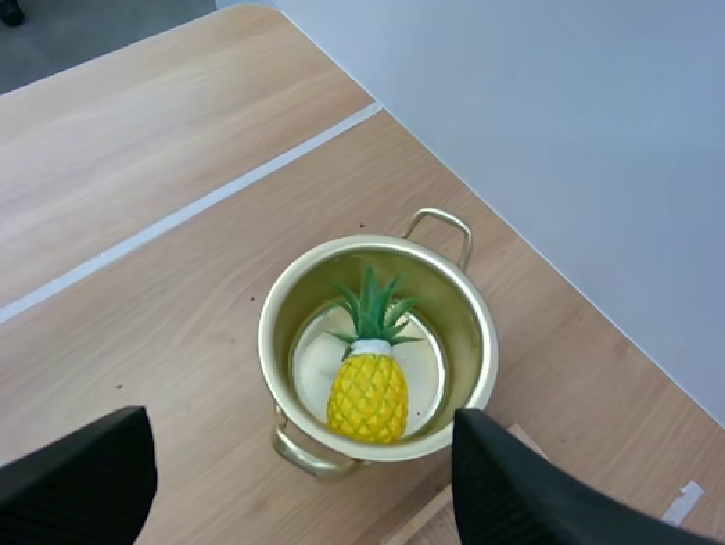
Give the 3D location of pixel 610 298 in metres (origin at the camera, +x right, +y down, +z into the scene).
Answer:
(0.213, 0.023, 0.461)

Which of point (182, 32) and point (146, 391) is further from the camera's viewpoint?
point (182, 32)

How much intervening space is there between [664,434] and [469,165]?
0.287m

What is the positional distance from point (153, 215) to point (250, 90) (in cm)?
17.7

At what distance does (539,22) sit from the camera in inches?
14.65

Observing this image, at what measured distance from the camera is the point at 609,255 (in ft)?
1.430

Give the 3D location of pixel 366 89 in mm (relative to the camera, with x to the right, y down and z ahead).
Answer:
(4, -195, 579)

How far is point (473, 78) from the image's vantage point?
1.477 feet

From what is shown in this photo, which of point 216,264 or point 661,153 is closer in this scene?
point 661,153

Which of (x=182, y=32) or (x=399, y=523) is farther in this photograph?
(x=182, y=32)

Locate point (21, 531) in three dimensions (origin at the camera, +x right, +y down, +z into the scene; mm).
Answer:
(-47, 36, 73)

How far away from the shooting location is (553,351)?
455mm

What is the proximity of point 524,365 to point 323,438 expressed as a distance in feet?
0.662

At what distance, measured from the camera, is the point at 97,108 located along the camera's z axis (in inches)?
20.78

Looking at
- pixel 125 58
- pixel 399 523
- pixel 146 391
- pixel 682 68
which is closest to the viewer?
pixel 682 68

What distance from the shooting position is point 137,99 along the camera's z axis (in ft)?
1.773

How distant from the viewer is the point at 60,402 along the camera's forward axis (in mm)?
389

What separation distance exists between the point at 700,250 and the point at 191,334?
1.239 feet

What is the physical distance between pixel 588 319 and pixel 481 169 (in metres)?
0.166

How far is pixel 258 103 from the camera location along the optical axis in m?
0.557

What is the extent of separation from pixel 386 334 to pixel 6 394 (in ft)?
0.917

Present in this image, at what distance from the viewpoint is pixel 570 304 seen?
1.574ft

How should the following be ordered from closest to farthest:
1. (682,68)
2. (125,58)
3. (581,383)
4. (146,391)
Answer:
(682,68)
(146,391)
(581,383)
(125,58)
